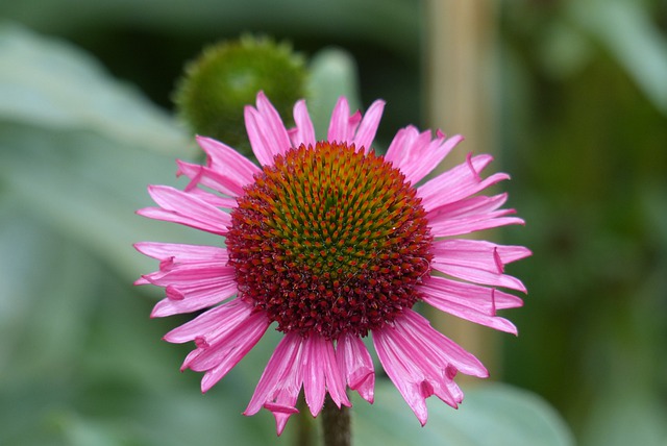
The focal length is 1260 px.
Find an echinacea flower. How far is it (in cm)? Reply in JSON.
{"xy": [332, 258], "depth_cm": 21.0}
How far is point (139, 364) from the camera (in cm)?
37.3
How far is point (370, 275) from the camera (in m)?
0.209
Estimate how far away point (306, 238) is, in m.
0.211
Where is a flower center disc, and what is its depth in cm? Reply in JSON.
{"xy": [329, 242], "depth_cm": 21.1}
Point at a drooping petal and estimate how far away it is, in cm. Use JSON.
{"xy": [423, 362], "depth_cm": 20.7}
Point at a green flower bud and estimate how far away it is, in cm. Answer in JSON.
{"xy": [239, 87], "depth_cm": 27.9}
